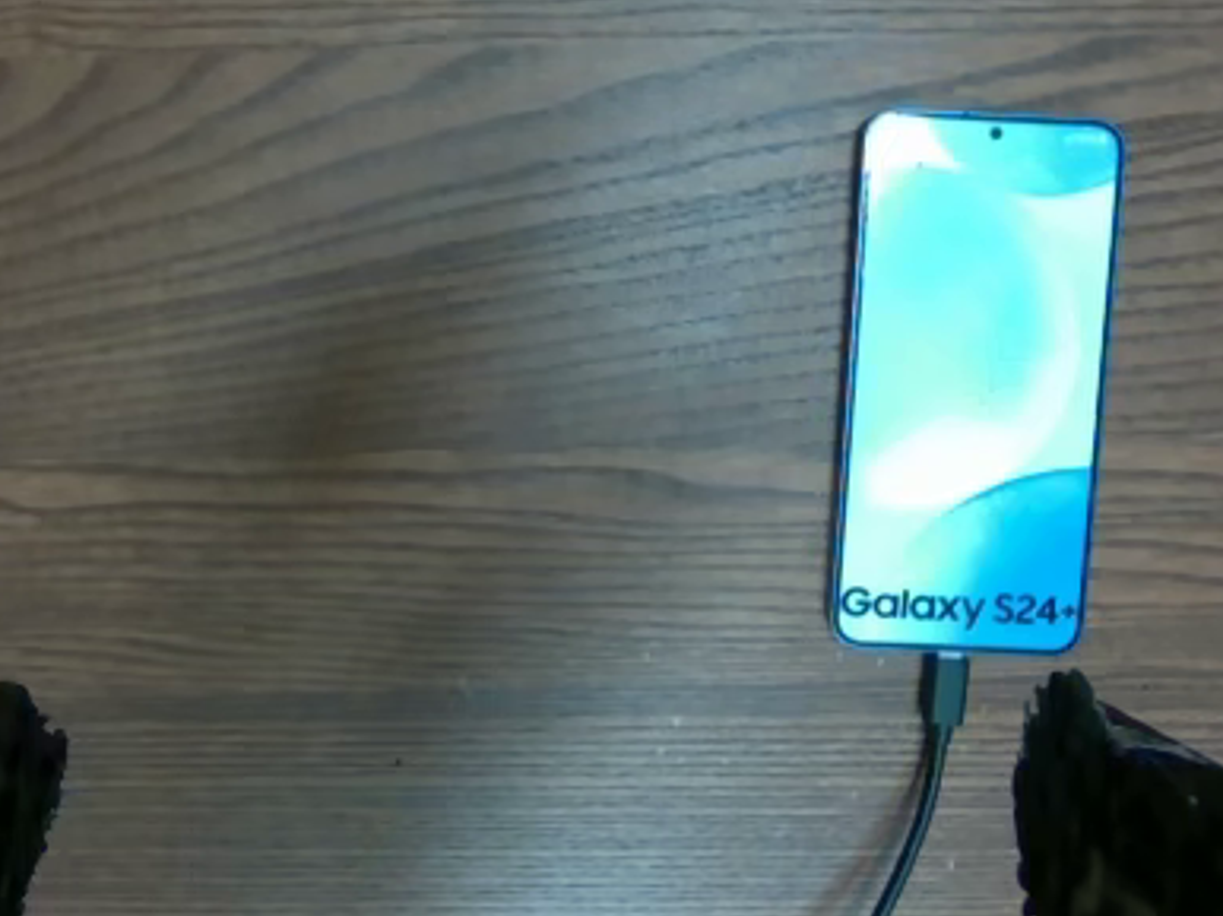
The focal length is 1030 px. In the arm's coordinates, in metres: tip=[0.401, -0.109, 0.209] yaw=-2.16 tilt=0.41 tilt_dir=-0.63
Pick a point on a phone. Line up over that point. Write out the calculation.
Phone: pixel (986, 188)
Where the gripper would land: (533, 456)
Gap right in the image ≈ 0.129 m
Gap up in the image ≈ 0.080 m
Image right, in the arm's axes = (cos(yaw), sin(yaw)) = (cos(-2.16), sin(-2.16)) = (-0.556, -0.831)
Image up, in the arm's axes = (-sin(yaw), cos(yaw)) = (0.831, -0.556)
Move = gap right × image right + gap up × image up = 0.129 × (-0.556, -0.831) + 0.080 × (0.831, -0.556) = (-0.005, -0.152) m
Goal = tip + move = (0.401, -0.109) + (-0.005, -0.152) = (0.396, -0.261) m
Length of the move = √((-0.005)² + (-0.152)²) = 0.152 m
Lined up before moving (within 0.02 m)? 0.152 ≥ 0.02, so no
